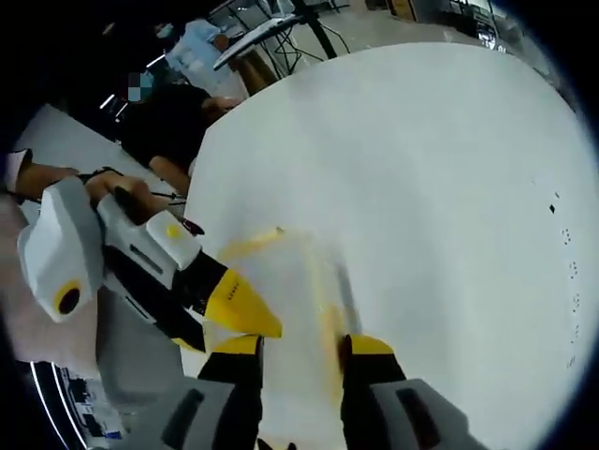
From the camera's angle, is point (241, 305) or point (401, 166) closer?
point (241, 305)

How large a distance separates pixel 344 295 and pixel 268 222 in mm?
132

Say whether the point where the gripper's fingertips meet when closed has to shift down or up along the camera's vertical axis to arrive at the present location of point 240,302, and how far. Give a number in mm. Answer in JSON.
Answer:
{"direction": "up", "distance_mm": 23}

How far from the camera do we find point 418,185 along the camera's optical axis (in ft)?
0.585

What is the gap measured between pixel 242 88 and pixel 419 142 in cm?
149.9

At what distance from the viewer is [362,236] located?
7.55 inches

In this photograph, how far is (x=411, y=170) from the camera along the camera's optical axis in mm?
186

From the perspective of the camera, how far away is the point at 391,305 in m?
0.160

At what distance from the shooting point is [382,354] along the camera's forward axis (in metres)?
0.080

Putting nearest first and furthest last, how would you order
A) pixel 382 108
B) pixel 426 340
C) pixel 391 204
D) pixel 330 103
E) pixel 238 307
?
pixel 238 307 → pixel 426 340 → pixel 391 204 → pixel 382 108 → pixel 330 103

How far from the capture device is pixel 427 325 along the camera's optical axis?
139mm

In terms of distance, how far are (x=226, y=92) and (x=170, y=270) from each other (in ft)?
4.760

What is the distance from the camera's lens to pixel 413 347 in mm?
138

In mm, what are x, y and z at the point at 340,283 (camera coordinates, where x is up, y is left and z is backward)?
(-42, -38, -187)

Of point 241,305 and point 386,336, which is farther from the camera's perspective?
point 386,336

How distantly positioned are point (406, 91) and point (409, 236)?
0.832ft

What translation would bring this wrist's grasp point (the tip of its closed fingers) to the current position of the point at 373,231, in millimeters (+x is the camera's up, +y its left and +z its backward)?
(65, -62, -60)

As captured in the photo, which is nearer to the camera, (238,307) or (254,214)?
(238,307)

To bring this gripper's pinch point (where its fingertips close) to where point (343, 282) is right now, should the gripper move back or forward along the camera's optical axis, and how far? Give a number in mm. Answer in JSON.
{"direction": "forward", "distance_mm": 59}

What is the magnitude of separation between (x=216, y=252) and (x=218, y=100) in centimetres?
93.4

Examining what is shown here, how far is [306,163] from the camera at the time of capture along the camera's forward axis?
25.2 centimetres

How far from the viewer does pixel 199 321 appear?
0.256 metres

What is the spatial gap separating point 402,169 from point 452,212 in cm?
7.4

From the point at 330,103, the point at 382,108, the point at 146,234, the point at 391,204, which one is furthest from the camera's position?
the point at 330,103

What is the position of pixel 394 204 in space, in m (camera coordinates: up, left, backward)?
(0.037, -0.097, -0.186)

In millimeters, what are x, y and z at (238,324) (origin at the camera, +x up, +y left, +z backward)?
(-45, 34, -95)

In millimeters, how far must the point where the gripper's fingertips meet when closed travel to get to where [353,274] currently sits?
73
